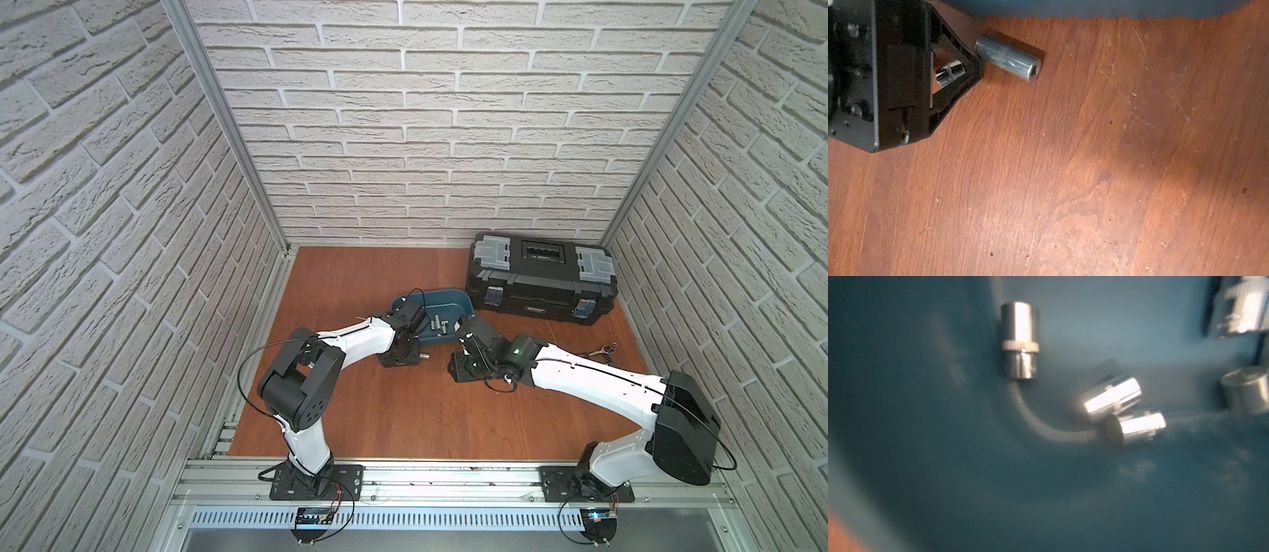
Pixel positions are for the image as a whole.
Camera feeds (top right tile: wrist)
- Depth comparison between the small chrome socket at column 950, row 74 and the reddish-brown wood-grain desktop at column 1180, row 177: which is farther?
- the small chrome socket
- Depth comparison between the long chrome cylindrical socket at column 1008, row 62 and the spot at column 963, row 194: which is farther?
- the spot at column 963, row 194
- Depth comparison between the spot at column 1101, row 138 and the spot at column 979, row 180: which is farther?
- the spot at column 979, row 180
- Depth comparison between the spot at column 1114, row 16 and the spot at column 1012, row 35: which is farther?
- the spot at column 1012, row 35
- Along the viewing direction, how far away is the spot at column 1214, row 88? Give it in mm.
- 169 millimeters
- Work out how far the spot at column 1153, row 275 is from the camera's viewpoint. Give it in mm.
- 182 millimeters
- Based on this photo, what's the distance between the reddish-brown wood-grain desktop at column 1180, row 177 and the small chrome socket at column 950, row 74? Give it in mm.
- 177 millimeters
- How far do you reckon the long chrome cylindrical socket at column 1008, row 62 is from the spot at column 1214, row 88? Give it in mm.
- 132 millimeters
